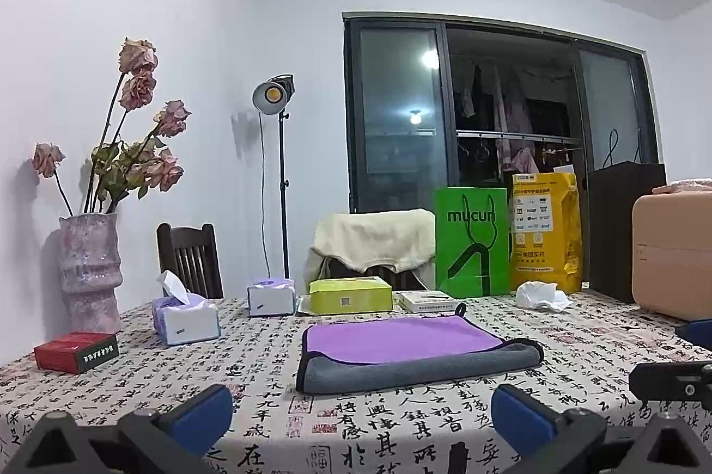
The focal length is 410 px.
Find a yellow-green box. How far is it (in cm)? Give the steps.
Position in the image: (352, 295)
Edge pixels: (309, 298), (392, 294)
Size in pixels = √((392 − 309)² + (298 − 294)²) = 83 px
True size ≈ 17.4 cm
Depth = focal length × true size / size in pixels = 410 × 17.4 / 83 = 86.0 cm
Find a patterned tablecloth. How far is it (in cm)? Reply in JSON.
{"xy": [420, 437], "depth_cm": 33.2}
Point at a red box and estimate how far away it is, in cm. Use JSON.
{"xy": [75, 352], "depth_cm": 46.6}
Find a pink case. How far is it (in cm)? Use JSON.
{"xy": [703, 263], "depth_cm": 50.0}
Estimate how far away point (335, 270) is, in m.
1.802
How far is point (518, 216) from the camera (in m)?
0.980
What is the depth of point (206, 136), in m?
1.588
